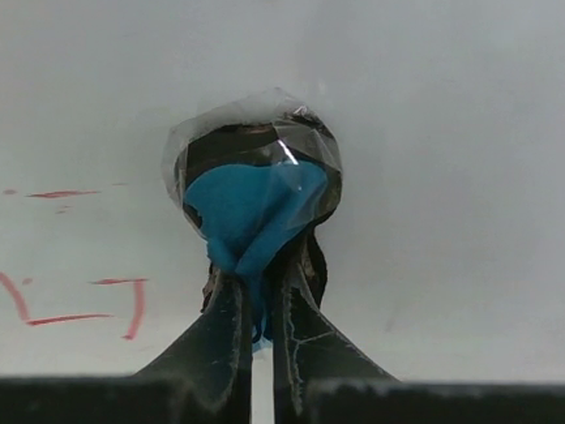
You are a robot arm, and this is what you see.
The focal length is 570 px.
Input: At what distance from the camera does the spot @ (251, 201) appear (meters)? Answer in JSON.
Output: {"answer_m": 0.123}
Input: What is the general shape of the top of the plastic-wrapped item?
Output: Rounded
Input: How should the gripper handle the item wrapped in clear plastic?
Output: Grip it gently so that the thin plastic doesn't tear.
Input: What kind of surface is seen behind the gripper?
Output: A plain, pale grey or white surface with red marks
